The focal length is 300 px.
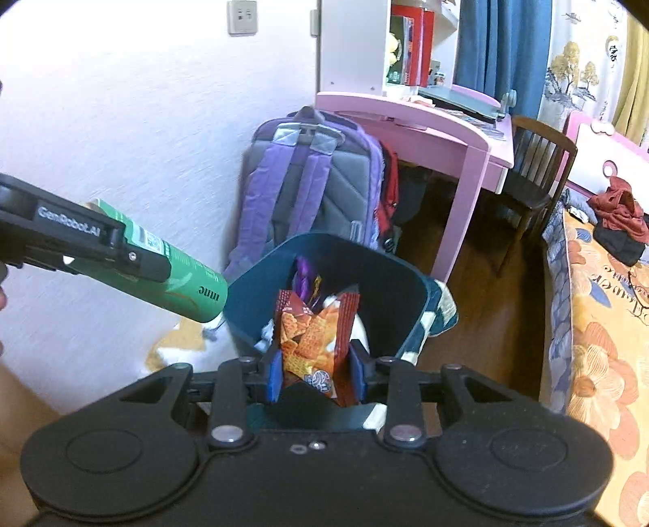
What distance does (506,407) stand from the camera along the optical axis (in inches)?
2.35

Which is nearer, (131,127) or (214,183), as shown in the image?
(131,127)

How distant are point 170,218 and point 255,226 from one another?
18.0cm

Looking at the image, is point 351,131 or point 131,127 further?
point 351,131

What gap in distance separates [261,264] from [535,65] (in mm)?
1733

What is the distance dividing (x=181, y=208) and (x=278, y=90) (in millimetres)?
377

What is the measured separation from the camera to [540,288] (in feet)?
4.139

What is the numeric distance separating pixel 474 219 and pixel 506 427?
1909 millimetres

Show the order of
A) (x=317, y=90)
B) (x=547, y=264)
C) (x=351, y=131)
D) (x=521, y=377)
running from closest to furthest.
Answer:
(x=351, y=131), (x=317, y=90), (x=521, y=377), (x=547, y=264)

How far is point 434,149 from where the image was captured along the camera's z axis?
2.222 feet

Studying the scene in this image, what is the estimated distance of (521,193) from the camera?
113.2cm

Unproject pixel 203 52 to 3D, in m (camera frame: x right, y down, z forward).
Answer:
(-0.220, -0.425, 0.427)

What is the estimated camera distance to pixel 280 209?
0.618 m

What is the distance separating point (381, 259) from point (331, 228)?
0.668 feet

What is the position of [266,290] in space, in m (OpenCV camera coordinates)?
(-0.076, 0.021, 0.430)

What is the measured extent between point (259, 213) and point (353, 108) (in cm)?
39.1

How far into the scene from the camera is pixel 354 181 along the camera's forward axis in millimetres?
551

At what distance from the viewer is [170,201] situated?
21.17 inches

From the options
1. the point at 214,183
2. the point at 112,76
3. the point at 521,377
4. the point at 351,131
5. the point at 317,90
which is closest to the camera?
the point at 112,76

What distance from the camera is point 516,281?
1306 mm

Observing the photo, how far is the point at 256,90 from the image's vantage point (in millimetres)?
591

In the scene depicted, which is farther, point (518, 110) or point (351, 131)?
point (518, 110)

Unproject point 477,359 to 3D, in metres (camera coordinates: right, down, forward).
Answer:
(0.602, 0.318, 1.009)
